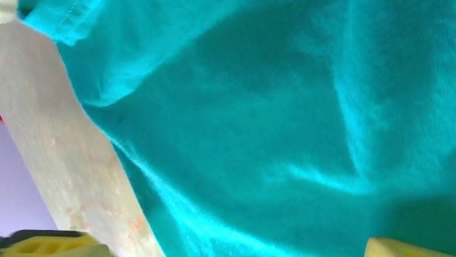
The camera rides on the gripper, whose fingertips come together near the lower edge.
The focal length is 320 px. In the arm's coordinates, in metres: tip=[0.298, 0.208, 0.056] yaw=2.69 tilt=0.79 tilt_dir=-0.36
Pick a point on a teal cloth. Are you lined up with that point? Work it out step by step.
Teal cloth: pixel (287, 89)
Where the gripper would land if lowered straight down: (297, 205)
Offset right in the image: about -0.008 m
Offset up in the image: about 0.040 m
Image right, in the arm's axes = (cos(yaw), sin(yaw)) = (cos(2.69), sin(2.69)) = (-0.900, 0.436)
Image up, in the arm's axes = (-sin(yaw), cos(yaw)) = (-0.436, -0.900)
Move = offset right * image right + offset up * image up = -0.008 * (-0.900, 0.436) + 0.040 * (-0.436, -0.900) = (-0.010, -0.039) m
New position = tip + move = (0.298, 0.208) + (-0.010, -0.039) = (0.288, 0.169) m
Length of the move = sqrt((-0.010)^2 + (-0.039)^2) = 0.040 m
Lined up (within 0.02 m)? 0.040 >= 0.02, so no
